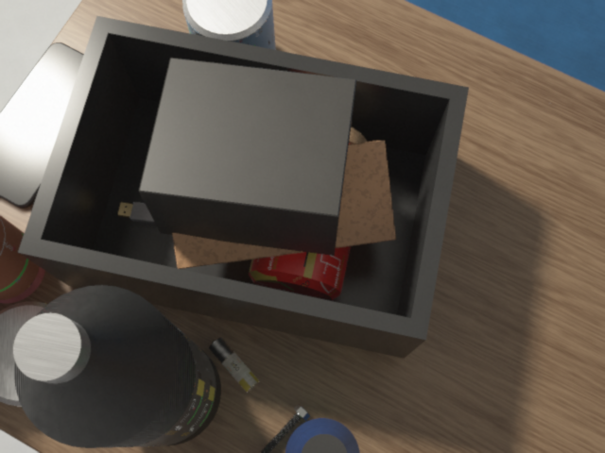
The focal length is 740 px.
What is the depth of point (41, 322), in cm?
33.3
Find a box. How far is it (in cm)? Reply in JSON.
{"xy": [250, 156], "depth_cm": 50.9}
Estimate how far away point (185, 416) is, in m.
0.49
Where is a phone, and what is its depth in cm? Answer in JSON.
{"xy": [35, 123], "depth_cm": 68.9}
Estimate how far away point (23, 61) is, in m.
1.67
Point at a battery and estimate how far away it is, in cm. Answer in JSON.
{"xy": [233, 364], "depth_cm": 62.0}
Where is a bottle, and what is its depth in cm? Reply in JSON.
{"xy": [112, 373], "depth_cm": 36.3}
